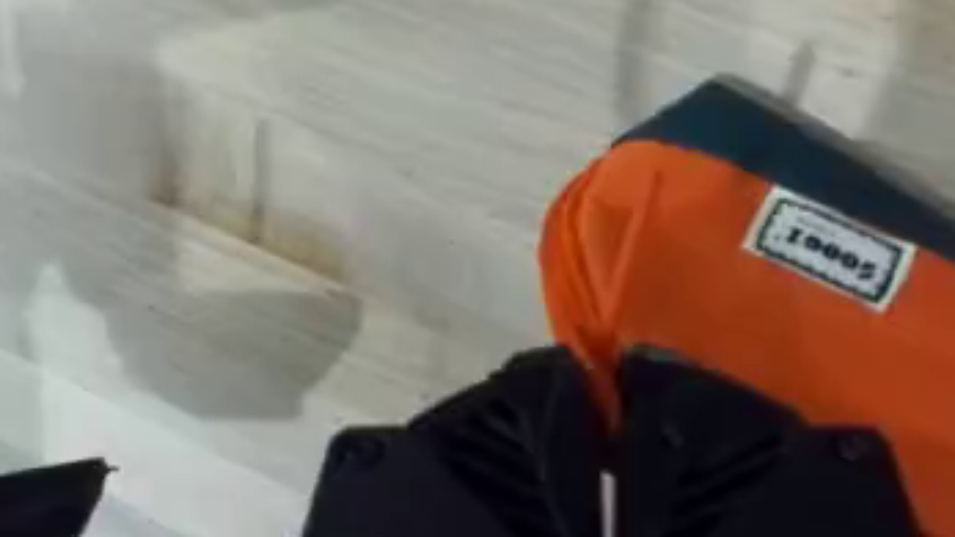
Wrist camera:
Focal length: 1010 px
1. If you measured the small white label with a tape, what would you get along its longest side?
37 millimetres
